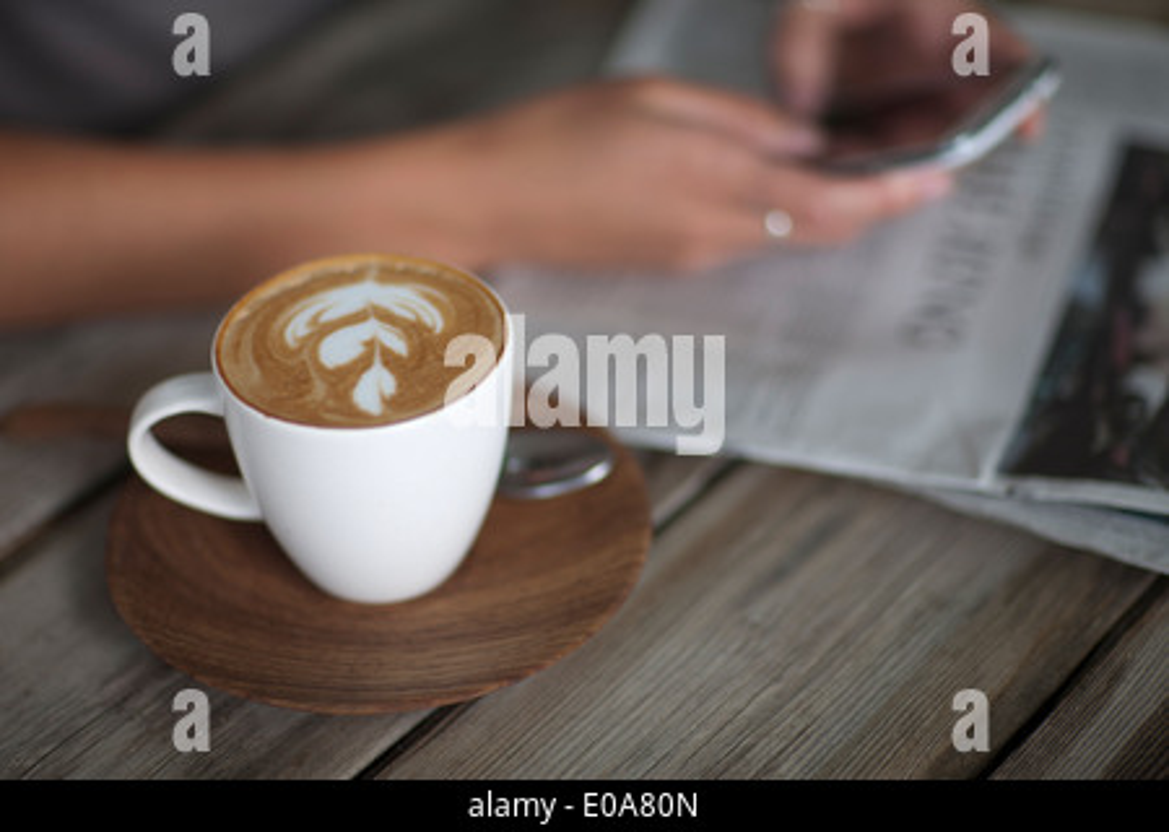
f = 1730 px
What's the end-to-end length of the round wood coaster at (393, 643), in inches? Around 5.7 in long.
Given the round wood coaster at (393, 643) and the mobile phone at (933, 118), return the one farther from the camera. The mobile phone sits farther back.
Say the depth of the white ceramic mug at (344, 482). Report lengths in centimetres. Roughly 46.1 cm from the viewpoint.
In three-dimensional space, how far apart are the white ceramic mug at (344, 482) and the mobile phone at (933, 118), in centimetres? approx 33.4 cm
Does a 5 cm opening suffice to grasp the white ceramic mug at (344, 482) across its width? Nope.
